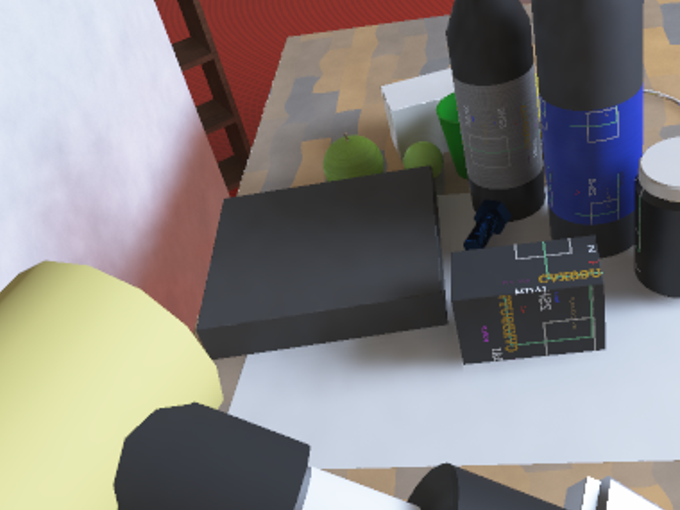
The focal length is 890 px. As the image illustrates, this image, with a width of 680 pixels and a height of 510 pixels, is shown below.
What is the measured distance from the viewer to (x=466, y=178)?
96.4 cm

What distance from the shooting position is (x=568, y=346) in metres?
0.72

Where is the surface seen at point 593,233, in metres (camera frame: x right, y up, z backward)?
(0.231, 0.021, -0.799)

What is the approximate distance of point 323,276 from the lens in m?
0.82

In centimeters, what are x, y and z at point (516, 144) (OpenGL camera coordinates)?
(16.5, 10.4, -83.7)

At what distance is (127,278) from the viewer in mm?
1146

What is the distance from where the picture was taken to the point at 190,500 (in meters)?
0.23

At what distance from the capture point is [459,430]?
0.69 m

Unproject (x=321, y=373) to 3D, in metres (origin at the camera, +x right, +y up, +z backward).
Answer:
(-0.017, -0.104, -0.781)

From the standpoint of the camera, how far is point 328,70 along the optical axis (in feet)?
4.05

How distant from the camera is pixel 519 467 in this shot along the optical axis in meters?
0.65

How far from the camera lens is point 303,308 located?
2.603 feet
